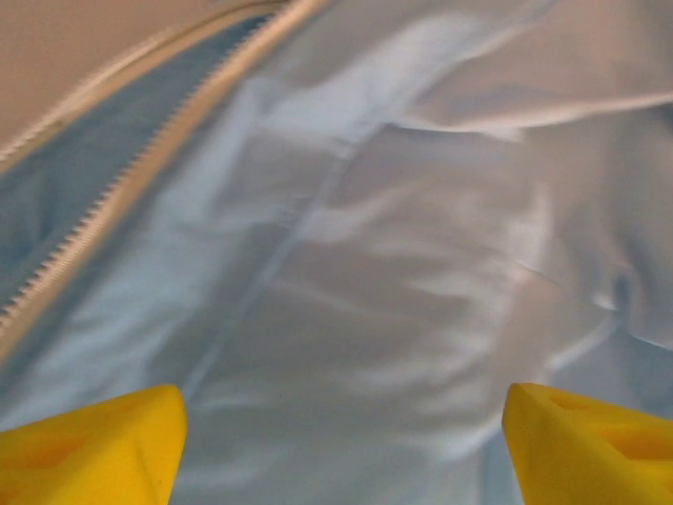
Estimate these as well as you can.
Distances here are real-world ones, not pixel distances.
the point at (x=18, y=372) / the point at (x=358, y=22) distance - 18.3 cm.
closest to lens, the point at (x=358, y=22) or the point at (x=616, y=488) - The point at (x=616, y=488).
viewer distance to the whitish zipper strip at (x=138, y=174) - 15.7 cm.
